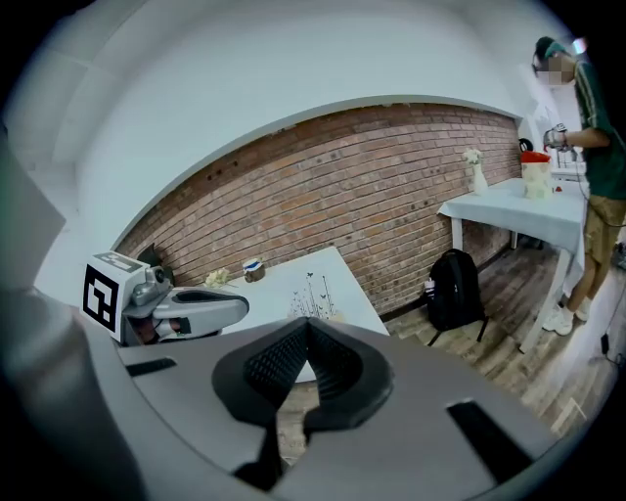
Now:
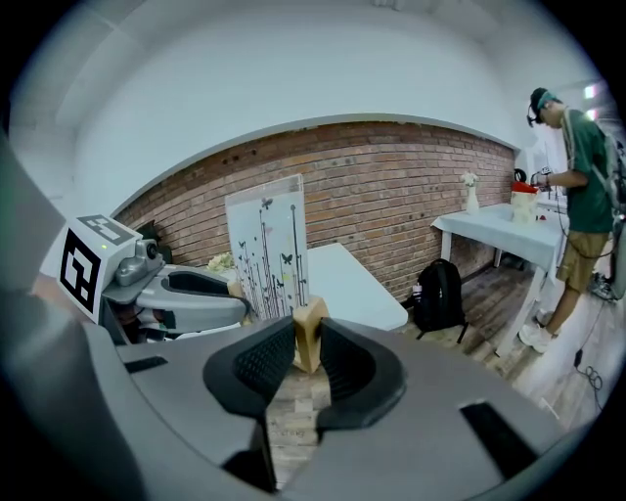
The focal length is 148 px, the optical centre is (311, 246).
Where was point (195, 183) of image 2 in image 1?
[185, 203]
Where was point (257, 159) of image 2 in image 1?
[240, 169]
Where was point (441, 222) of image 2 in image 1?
[448, 208]
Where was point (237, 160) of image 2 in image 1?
[220, 174]
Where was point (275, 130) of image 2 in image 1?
[251, 137]
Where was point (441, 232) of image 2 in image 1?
[450, 219]
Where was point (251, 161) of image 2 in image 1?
[234, 173]
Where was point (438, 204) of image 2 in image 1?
[442, 189]
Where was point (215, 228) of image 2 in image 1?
[210, 244]
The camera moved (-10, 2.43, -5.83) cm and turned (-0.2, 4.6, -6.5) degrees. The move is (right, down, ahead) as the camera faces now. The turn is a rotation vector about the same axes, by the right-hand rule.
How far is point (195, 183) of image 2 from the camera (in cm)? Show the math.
Match in image 1: (185, 203)
Lens distortion: too large to triangulate
Depth: about 78.5 cm
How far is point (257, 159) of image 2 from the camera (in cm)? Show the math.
Match in image 1: (240, 169)
Lens distortion: too large to triangulate
Depth: about 77.4 cm
